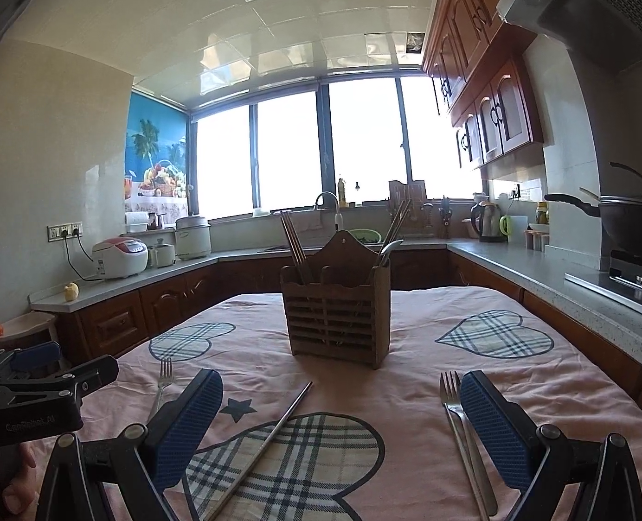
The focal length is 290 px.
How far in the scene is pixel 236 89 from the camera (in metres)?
2.302

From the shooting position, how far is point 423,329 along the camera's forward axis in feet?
1.564

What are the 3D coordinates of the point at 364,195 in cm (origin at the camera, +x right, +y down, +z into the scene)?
(34.2, -52.6, 223.9)

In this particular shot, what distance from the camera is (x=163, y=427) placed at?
64 mm

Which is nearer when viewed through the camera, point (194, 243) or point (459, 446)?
point (459, 446)

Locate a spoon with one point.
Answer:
(386, 250)

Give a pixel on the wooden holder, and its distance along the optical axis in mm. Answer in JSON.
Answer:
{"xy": [335, 315], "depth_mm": 389}

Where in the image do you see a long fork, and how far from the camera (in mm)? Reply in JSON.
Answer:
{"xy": [476, 455], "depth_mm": 173}

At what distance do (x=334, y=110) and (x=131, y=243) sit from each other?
75.64 inches

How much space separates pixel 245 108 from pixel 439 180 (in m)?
1.899

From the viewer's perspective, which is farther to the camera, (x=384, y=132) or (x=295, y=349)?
(x=384, y=132)

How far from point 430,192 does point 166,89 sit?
2460 millimetres

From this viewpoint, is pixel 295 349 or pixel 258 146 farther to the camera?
pixel 258 146

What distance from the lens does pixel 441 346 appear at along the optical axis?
40.2 centimetres

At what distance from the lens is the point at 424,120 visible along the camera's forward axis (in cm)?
211.7

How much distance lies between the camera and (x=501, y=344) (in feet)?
1.191

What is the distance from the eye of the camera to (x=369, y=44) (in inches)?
65.76

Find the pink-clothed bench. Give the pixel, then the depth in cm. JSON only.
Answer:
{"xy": [541, 386], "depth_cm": 23.0}

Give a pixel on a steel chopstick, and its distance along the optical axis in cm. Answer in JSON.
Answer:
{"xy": [260, 451], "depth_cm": 21.7}

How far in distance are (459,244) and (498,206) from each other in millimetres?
789

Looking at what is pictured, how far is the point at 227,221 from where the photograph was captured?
8.082ft

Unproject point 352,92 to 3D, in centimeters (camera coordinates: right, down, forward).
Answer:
(25.4, -150.6, 221.1)
